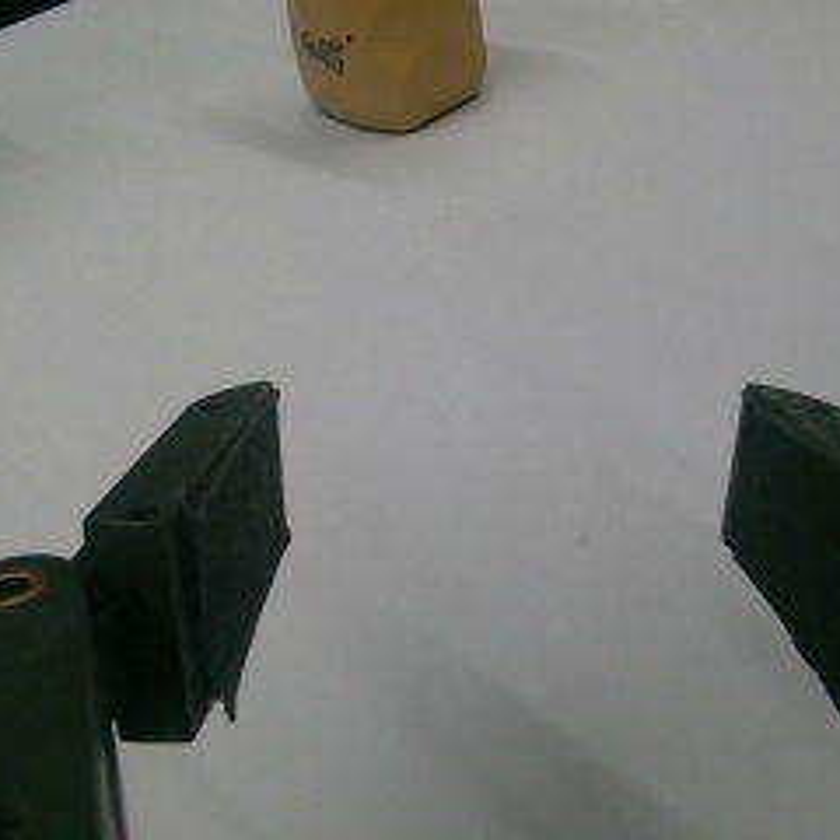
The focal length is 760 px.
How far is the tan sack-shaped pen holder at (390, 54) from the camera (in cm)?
31.6
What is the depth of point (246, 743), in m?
0.140
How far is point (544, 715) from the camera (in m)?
0.136
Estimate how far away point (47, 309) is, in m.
0.256
